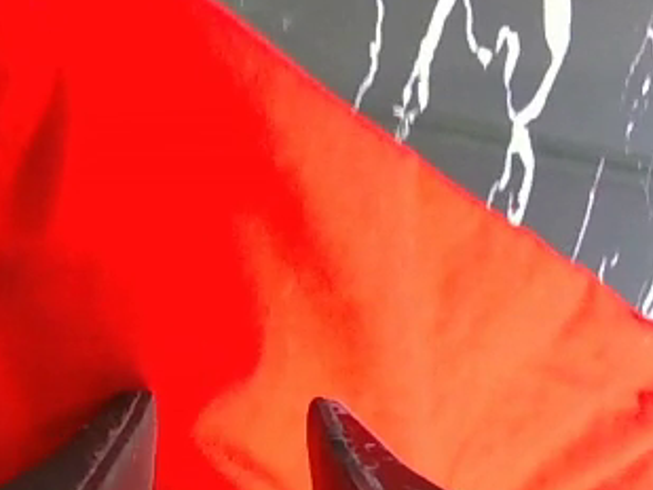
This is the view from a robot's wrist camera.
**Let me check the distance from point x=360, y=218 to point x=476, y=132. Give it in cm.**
5.2 cm

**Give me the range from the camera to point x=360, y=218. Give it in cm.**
17.0 cm

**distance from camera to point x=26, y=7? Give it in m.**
0.108 m

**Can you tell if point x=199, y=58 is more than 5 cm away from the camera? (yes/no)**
yes

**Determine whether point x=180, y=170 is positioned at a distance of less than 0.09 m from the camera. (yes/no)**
no

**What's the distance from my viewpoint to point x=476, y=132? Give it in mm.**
207 mm

